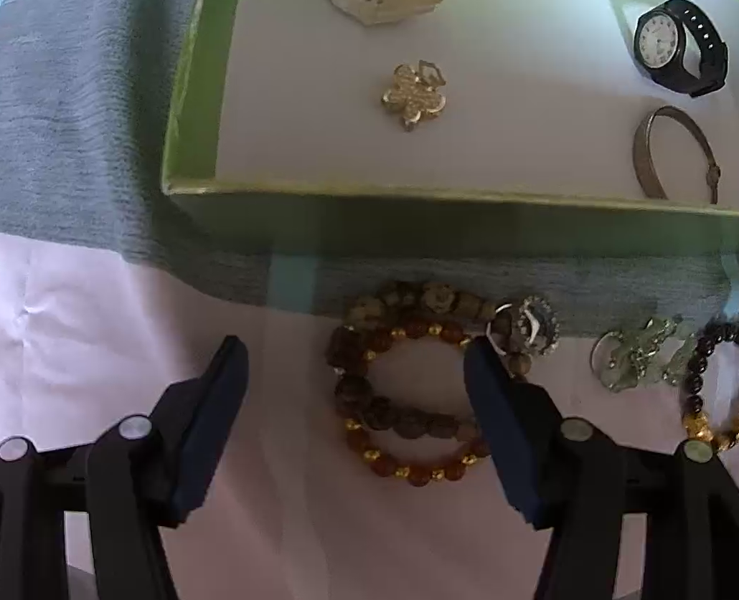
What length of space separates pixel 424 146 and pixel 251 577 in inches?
6.67

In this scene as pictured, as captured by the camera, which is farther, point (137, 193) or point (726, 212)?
point (137, 193)

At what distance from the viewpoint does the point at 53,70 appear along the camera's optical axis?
0.433 feet

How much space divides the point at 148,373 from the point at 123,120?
86 millimetres

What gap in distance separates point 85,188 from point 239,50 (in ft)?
0.257

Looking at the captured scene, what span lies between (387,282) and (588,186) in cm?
9.2

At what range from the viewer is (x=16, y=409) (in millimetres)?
126

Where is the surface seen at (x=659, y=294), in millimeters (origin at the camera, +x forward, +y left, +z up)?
(162, -125, -2)

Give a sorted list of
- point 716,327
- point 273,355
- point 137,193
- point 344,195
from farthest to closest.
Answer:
point 716,327 > point 273,355 > point 137,193 > point 344,195

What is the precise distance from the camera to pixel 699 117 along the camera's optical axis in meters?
0.173

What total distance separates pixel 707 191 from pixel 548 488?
0.189 m

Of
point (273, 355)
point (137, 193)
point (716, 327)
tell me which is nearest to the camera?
point (137, 193)

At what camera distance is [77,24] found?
13.3 cm

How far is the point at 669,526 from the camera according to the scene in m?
0.059

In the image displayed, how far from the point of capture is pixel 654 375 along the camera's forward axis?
6.31 inches

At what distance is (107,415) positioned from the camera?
132 mm

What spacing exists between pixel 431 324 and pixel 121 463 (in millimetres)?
105

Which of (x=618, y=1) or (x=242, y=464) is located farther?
(x=618, y=1)

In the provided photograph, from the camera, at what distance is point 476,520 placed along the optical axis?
0.480 ft

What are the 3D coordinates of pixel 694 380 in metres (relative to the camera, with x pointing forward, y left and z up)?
(0.161, -0.149, -0.043)

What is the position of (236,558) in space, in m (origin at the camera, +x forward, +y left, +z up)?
(0.134, 0.045, -0.095)

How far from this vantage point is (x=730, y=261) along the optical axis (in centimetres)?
16.9
